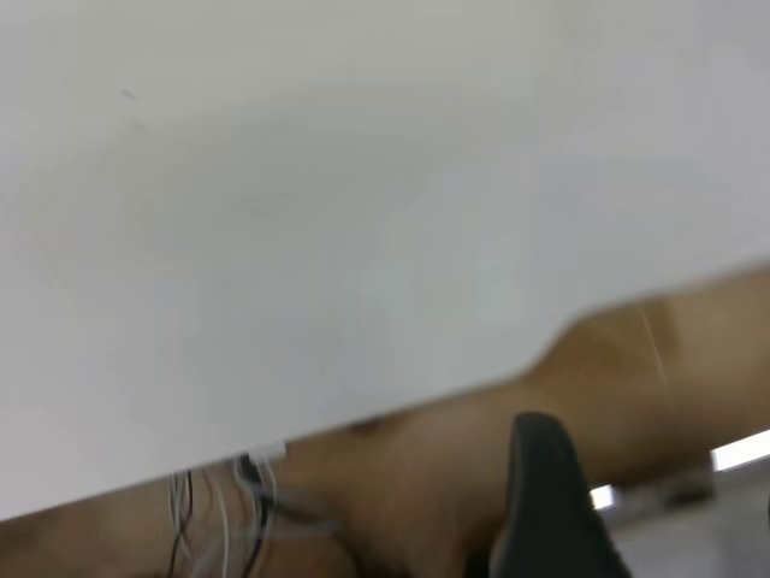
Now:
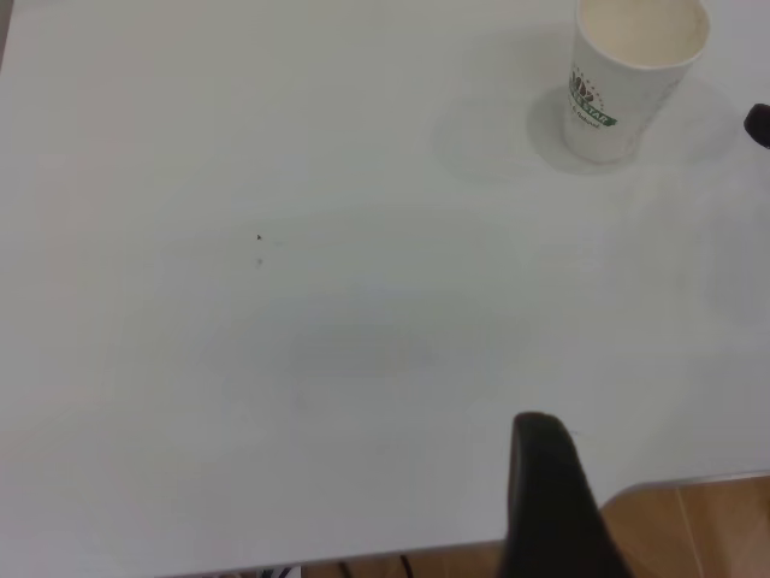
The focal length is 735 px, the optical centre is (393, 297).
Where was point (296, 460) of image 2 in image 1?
[235, 350]
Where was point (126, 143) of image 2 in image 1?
out of view
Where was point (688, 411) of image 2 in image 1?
[634, 233]
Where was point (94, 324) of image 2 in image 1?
out of view
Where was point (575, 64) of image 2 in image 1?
out of view
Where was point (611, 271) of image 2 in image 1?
[544, 88]
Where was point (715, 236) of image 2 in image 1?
[654, 29]
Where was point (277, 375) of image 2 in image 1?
[196, 262]
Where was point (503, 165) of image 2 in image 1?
out of view
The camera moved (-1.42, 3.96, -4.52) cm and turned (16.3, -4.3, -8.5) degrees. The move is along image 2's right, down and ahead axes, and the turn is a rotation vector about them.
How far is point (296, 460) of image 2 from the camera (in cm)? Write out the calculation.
Same point in image 1: (235, 350)
Lens distortion: small
With the camera's turn undone = (235, 350) rotated by (-16.3, 4.3, 8.5) degrees = (262, 546)
Parallax in y = 546 - 460 = 86 px
Pixels from centre = 546 - 297 = 249 px
Depth = (focal length * move down - pixels from centre * move ahead) / parallax = (735 * 3.96 - 249 * (-4.52)) / 86 = (2910.6 - (-1125.48)) / 86 = 4036.08 / 86 = 46.9 cm
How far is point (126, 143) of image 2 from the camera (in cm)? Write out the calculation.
Same point in image 1: out of view, so can't triangulate
Depth by eye ~ 58.3 cm
